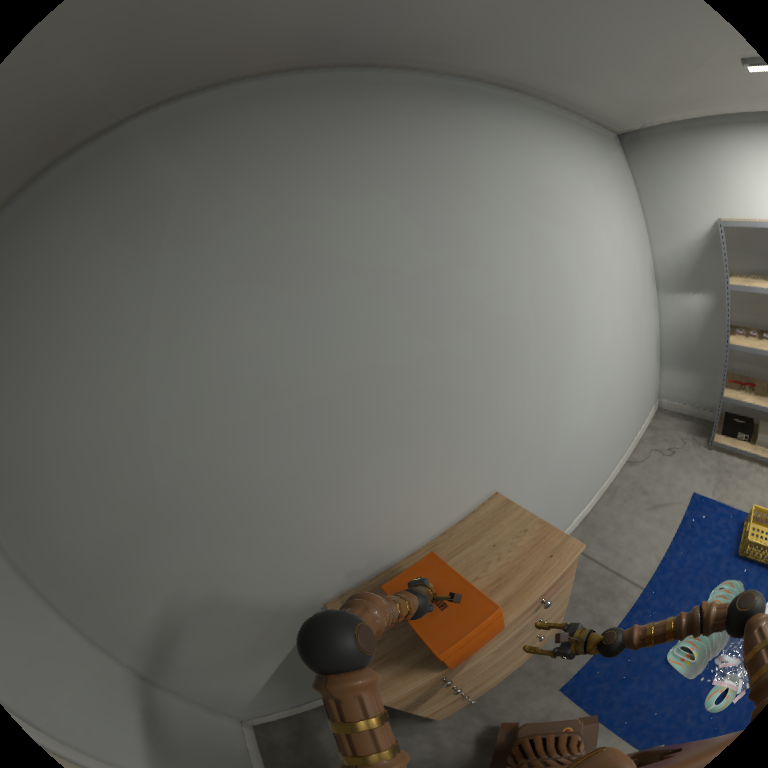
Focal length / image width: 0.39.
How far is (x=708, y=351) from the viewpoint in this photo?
1.491m

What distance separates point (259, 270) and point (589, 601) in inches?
85.07

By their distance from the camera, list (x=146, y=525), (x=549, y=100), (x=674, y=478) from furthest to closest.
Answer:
(x=674, y=478)
(x=549, y=100)
(x=146, y=525)

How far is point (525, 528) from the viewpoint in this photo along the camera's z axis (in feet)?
2.932

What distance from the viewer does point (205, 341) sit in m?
0.608

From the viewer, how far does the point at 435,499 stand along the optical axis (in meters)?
0.984

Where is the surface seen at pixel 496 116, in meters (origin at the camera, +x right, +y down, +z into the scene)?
(0.460, -1.094, 0.825)

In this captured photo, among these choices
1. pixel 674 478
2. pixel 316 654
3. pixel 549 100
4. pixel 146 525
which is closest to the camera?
pixel 316 654

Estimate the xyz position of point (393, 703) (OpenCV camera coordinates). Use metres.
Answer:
(0.028, 0.926, 0.518)

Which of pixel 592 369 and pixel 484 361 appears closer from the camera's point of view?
pixel 484 361

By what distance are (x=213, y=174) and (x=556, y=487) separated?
1.903 meters

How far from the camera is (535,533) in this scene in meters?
0.855

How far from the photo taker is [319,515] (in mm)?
808

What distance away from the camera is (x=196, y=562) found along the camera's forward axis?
0.663 metres

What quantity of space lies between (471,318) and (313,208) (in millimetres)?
572

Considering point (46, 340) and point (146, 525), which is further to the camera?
point (146, 525)

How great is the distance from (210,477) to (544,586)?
99.0 centimetres

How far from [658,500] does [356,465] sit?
7.251ft

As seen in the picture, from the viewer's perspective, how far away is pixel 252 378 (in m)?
0.672

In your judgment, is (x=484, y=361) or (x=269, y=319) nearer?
(x=269, y=319)

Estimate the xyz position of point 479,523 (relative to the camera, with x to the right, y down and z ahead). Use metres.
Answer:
(0.356, 0.520, 1.003)

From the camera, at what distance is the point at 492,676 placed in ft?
2.560

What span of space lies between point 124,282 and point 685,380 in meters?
3.664
